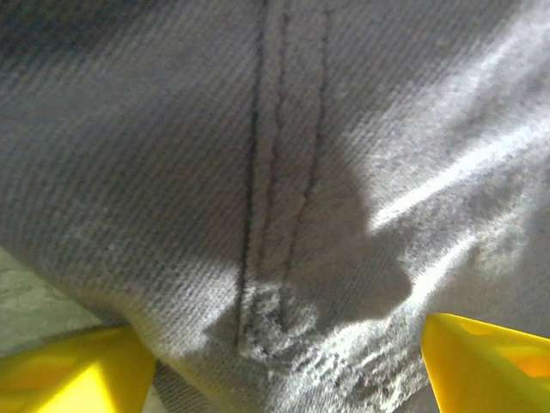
In the gripper's frame of reference, is the cloth at [284, 173] up or down from the jaws' axis, and how much?
a: up by 5 centimetres b: down by 5 centimetres
a

From the camera, how far is the cloth at [284, 173]?
a: 2 centimetres b: 4 centimetres c: 13 centimetres d: 7 centimetres
d

